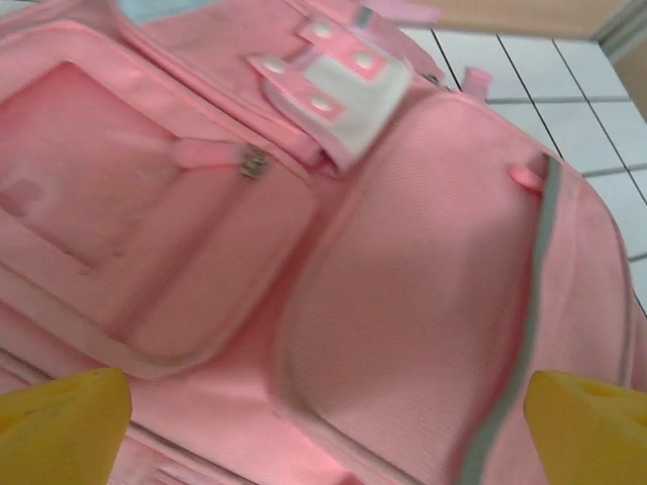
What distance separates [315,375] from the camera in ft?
0.491

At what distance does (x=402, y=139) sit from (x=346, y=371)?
0.427 ft

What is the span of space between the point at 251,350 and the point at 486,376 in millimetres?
101

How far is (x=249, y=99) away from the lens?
198 millimetres

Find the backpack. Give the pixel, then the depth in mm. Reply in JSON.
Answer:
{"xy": [404, 303], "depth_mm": 176}

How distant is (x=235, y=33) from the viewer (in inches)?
8.68

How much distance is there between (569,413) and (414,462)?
84 mm

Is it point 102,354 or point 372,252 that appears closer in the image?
point 102,354

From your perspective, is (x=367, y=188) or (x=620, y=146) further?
(x=620, y=146)

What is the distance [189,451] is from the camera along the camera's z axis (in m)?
0.153

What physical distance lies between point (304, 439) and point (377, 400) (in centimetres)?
3.1

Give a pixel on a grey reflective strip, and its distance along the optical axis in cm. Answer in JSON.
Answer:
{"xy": [536, 273], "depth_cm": 19.7}

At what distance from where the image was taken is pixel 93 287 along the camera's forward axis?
6.10 inches

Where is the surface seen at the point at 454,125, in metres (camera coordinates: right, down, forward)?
(0.080, -0.071, 0.238)

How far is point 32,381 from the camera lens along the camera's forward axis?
0.455 ft

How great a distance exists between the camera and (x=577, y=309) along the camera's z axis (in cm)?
20.1

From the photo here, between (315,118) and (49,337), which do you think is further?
(315,118)

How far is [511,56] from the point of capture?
0.475 m

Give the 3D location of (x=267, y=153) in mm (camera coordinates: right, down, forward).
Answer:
(-25, -43, 187)
